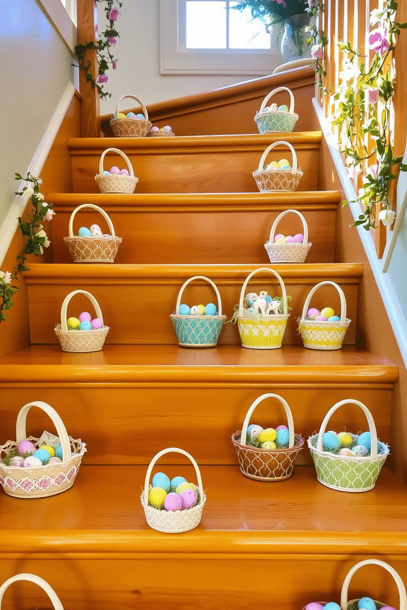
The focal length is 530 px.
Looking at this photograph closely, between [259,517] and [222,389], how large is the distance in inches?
13.4

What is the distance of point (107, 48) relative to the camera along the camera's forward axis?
103 inches

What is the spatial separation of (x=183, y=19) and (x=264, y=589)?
13.4 ft

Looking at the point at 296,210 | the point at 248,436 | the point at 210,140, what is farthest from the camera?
the point at 210,140

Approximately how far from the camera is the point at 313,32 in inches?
89.3

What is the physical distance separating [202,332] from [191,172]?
89 cm

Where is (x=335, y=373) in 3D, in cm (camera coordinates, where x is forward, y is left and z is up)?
(123, -31, -16)

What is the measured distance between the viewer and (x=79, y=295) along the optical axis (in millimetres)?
1603

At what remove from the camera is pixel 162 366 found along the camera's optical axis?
1241 mm

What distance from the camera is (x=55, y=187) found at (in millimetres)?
1978

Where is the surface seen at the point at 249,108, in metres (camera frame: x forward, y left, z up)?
(2.87, -0.24, 1.03)

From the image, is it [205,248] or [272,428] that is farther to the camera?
[205,248]

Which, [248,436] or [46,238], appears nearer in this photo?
[248,436]

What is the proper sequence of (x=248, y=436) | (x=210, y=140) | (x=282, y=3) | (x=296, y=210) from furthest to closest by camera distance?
(x=282, y=3), (x=210, y=140), (x=296, y=210), (x=248, y=436)

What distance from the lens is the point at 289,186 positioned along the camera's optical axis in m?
1.93

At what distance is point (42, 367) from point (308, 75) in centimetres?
210

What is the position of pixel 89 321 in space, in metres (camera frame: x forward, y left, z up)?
(1.48, 0.32, -0.05)

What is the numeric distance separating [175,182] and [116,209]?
0.40 m

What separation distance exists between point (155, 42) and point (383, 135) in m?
3.26

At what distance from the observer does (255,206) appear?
1812mm

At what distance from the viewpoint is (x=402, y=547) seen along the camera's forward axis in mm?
921

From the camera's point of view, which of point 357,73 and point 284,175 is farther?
point 284,175

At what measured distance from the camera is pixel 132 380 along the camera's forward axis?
1.24m
